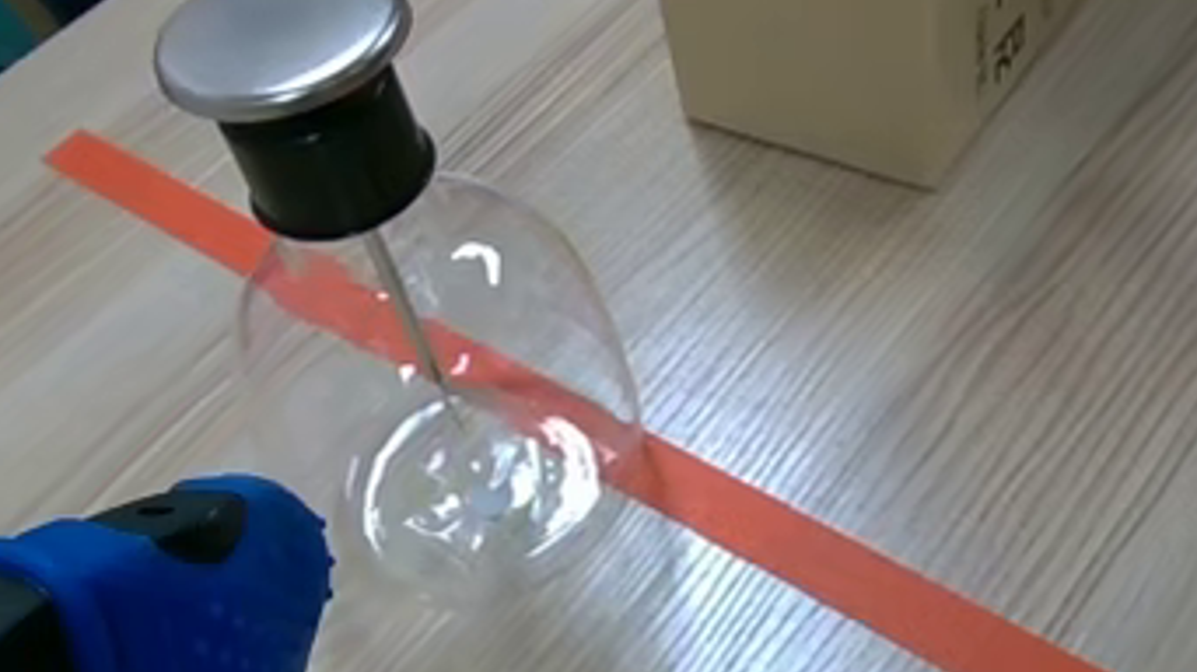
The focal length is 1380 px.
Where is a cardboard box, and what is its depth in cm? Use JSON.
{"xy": [859, 12], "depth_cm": 39.2}
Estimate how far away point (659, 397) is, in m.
0.397
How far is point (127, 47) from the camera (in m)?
0.537
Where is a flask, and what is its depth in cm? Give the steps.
Location: (439, 379)
Edges: (240, 351), (528, 207)
Size in the image = √((528 - 240)² + (351 - 207)²) = 322 px
Real size ≈ 7.4 cm
Distance from the camera = focal length × real size / size in the image = 1380 × 7.4 / 322 = 31.7 cm
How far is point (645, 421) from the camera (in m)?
0.392
